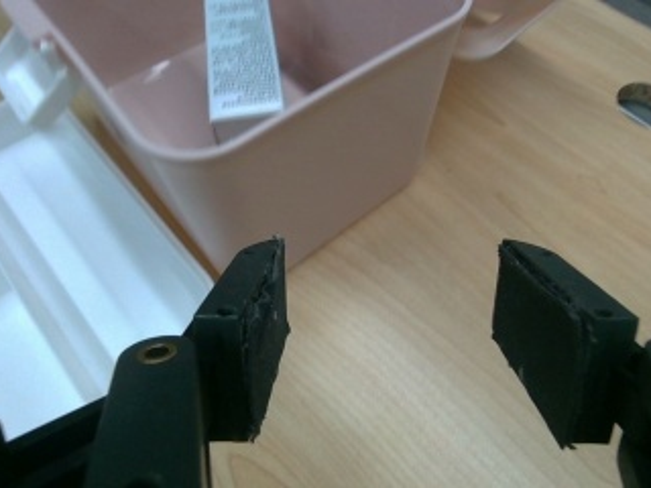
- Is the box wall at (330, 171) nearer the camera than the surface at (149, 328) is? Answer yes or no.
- Yes.
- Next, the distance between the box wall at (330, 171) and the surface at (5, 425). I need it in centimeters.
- About 20.5 centimeters.
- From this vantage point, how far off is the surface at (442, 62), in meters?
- About 0.198 meters.
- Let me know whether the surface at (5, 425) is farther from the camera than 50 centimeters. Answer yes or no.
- No.
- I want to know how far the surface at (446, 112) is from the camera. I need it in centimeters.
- About 32.4 centimeters.
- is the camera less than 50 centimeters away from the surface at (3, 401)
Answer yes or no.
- Yes.
